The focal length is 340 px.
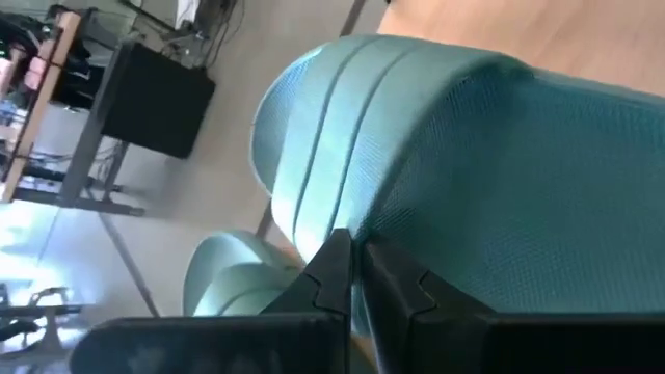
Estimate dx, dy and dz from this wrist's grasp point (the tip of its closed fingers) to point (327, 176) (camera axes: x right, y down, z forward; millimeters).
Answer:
(-12, -23, 6)

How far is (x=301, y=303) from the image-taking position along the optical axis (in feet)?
0.20

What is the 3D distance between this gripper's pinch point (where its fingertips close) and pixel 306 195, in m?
0.03

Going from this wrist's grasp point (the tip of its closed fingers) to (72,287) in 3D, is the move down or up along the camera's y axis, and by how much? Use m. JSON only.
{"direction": "down", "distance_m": 0.877}

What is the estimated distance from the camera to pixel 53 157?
2552 mm

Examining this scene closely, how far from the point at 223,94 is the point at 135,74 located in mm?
527

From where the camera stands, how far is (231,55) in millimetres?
2318

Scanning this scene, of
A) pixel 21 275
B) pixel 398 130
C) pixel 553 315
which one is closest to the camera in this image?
pixel 553 315

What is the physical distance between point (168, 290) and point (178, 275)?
138 mm

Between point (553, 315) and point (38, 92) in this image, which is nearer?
point (553, 315)

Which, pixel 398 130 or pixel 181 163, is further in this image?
pixel 181 163

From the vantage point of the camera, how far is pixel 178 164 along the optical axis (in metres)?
2.49

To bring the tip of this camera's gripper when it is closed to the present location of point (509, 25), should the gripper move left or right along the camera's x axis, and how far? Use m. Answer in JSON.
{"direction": "right", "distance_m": 0.090}

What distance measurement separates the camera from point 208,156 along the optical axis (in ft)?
7.40

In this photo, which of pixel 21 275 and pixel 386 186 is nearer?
pixel 386 186

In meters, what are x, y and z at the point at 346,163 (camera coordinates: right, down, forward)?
(0.005, -0.008, 0.109)

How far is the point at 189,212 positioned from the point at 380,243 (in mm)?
2385

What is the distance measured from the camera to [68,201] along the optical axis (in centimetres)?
239.2

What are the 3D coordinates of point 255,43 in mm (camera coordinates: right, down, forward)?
(-488, -930, 2175)

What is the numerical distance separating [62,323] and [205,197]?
72.10 inches

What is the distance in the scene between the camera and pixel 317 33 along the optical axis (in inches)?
71.46

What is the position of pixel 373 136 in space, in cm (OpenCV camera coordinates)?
(1.3, -1.5, 10.2)

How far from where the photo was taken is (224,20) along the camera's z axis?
2.47 meters

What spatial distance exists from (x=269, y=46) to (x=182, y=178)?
110.7 centimetres

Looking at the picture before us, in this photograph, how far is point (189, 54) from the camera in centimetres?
267.2

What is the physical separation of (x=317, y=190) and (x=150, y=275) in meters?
2.73

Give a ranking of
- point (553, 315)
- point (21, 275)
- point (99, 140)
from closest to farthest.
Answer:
point (553, 315) → point (99, 140) → point (21, 275)
